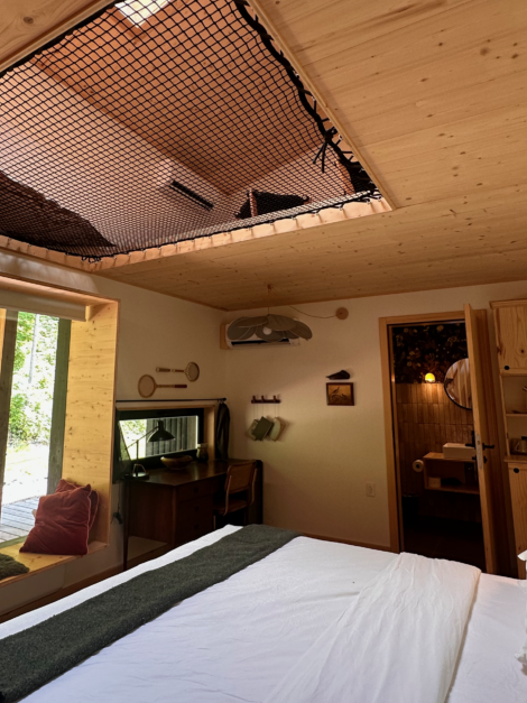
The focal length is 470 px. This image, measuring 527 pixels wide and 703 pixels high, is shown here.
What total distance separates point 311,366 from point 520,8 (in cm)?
383

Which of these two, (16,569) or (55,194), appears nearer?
(55,194)

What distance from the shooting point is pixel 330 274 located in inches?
151

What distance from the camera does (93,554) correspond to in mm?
3639

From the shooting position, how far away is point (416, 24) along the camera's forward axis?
1.23 metres

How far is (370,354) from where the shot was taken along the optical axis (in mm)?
4588

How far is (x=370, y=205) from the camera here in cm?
246

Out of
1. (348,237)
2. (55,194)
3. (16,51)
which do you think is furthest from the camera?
(348,237)

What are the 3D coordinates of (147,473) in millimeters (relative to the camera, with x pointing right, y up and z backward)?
(-997, -1014, -4004)

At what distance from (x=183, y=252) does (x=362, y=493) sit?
2.85 metres

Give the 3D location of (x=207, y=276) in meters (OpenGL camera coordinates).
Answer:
(-0.47, 0.63, -3.80)

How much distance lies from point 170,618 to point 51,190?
1958 mm

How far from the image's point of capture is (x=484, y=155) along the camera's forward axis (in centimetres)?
195

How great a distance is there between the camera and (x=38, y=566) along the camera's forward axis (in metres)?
3.08

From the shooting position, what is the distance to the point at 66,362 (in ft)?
12.5

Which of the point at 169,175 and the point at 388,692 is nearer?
the point at 388,692

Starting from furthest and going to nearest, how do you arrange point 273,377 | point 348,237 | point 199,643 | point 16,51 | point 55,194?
point 273,377 > point 348,237 > point 55,194 > point 199,643 > point 16,51

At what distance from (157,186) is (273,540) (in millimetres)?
2059

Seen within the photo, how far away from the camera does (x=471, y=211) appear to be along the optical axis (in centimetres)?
255

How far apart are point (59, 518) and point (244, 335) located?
209 centimetres

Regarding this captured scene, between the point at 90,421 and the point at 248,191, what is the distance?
233 centimetres

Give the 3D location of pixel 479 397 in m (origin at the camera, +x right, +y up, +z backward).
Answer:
(1.51, -0.31, -3.48)

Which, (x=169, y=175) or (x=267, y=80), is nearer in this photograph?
(x=267, y=80)
